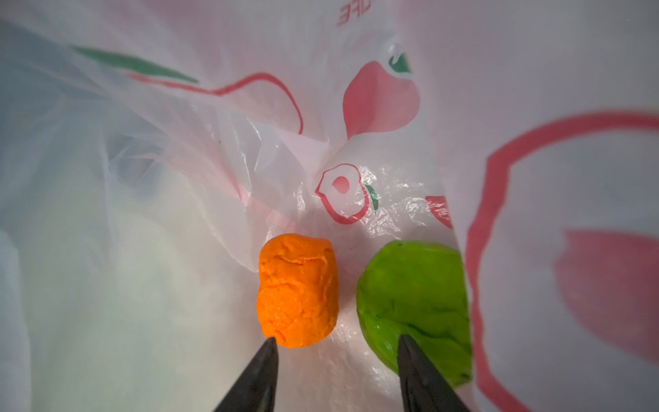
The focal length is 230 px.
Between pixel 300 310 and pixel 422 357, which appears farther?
pixel 300 310

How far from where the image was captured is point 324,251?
0.148 m

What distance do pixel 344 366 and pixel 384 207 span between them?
108 mm

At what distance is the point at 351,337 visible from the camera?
16.5cm

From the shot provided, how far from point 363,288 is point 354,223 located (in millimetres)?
47

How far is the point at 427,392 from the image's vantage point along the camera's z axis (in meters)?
0.066

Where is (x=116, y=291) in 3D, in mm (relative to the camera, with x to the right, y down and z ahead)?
(-234, 76, 247)

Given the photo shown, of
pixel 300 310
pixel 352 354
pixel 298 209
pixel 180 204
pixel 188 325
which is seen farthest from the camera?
pixel 180 204

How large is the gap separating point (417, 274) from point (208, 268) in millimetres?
195

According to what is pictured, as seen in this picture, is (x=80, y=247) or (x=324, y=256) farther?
(x=80, y=247)

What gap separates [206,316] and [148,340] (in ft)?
0.219

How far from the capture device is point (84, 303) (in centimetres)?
25.2

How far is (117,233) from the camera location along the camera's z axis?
0.871ft

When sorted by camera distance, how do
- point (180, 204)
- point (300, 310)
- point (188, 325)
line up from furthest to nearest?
point (180, 204), point (188, 325), point (300, 310)

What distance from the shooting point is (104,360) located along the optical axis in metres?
0.228

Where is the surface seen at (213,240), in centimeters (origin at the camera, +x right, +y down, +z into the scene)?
(-12.0, 2.5, 23.0)

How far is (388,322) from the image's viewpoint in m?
0.127

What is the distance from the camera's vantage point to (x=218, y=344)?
0.661ft

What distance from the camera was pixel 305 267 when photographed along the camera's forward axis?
0.138 m

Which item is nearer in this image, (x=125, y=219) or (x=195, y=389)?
(x=195, y=389)

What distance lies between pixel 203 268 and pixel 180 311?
0.138 ft

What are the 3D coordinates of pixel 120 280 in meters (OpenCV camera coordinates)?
(-0.231, 0.066, 0.249)

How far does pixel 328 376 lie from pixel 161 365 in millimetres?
162
